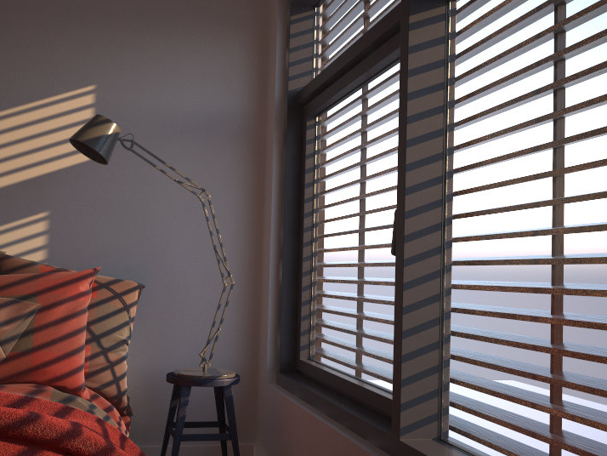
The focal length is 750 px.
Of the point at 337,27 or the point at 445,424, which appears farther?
the point at 337,27

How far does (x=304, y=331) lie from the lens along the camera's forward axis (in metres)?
3.61

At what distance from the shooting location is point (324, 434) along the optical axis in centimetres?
275

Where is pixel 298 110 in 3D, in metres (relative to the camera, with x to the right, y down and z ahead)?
(-0.02, -0.58, 3.74)

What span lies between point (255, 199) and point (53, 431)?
2318 mm

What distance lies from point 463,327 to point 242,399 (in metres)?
1.95

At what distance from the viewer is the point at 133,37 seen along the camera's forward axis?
3.78 metres

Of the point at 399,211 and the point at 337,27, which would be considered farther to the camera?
the point at 337,27

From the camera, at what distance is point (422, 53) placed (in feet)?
7.56

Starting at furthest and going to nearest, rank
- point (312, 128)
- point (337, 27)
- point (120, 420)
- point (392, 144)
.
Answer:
1. point (312, 128)
2. point (337, 27)
3. point (120, 420)
4. point (392, 144)

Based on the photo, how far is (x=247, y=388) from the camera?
3842 mm

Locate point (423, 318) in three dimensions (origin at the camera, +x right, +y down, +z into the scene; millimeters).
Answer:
(356, 269, 2259)

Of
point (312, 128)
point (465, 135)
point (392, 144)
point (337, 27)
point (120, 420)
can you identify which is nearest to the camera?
point (465, 135)

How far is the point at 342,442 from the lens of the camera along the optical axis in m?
2.55

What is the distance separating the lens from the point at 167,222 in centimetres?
378

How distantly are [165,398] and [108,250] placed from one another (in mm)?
793

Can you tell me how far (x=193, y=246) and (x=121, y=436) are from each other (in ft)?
5.86

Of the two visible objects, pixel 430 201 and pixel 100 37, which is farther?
pixel 100 37

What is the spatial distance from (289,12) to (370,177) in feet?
4.16

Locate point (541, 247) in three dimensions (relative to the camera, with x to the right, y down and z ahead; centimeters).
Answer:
(55, 5, 179)

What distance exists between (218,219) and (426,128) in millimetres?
1770

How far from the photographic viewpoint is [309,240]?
3.64 metres

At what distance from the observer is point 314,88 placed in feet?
11.4
